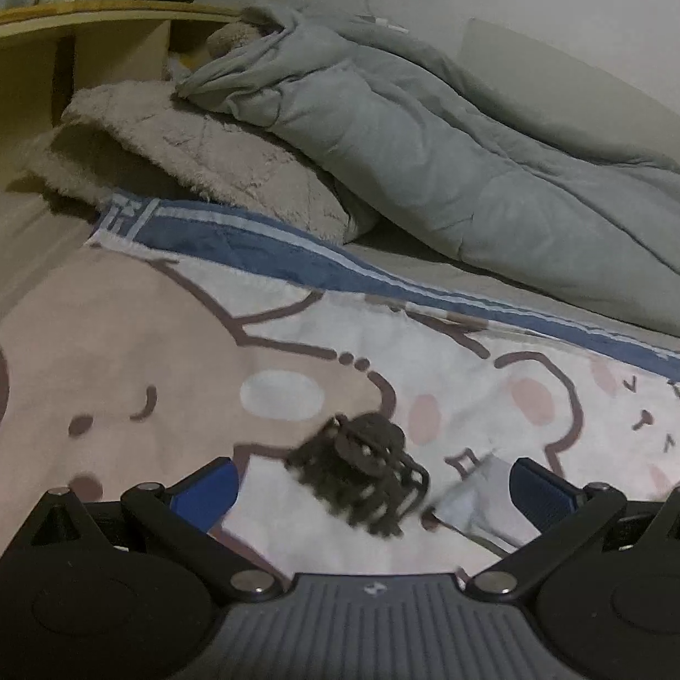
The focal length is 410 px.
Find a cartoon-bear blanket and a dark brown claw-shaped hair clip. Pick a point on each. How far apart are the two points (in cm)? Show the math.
Cartoon-bear blanket: pixel (116, 349), depth ≈ 28.6 cm
Dark brown claw-shaped hair clip: pixel (361, 473), depth ≈ 24.4 cm
Gap in the image plane ≈ 21.5 cm
Depth gap = 28.6 - 24.4 = 4.2 cm
Total distance = √(gap in the image plane² + depth gap²) = √(21.5² + 4.2²) = 21.9 cm
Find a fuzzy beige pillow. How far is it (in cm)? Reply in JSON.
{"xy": [198, 156], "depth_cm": 38.2}
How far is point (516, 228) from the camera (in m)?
0.52
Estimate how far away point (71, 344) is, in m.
0.27
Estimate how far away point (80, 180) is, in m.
0.39
